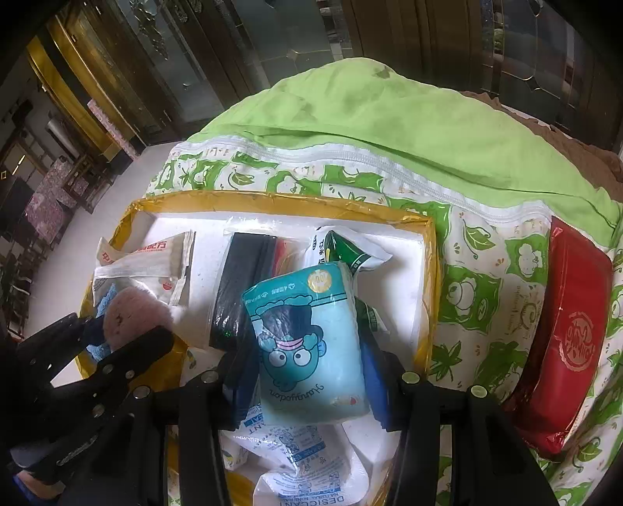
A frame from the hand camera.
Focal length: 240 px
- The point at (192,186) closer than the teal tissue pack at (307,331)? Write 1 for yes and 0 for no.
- 0
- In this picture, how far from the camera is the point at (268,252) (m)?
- Relative to the camera, the point at (268,252) sits at a depth of 0.15 metres.
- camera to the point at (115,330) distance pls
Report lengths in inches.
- The z-distance from the camera to the point at (115,330) is 5 inches.
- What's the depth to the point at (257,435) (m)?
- The point at (257,435) lies at roughly 0.11 metres from the camera.
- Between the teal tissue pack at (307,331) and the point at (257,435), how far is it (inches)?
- Measured in 3D, the distance from the point at (257,435) to the teal tissue pack at (307,331) is 3 inches.
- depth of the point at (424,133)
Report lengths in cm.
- The camera sees the point at (424,133) at a depth of 16 centimetres.
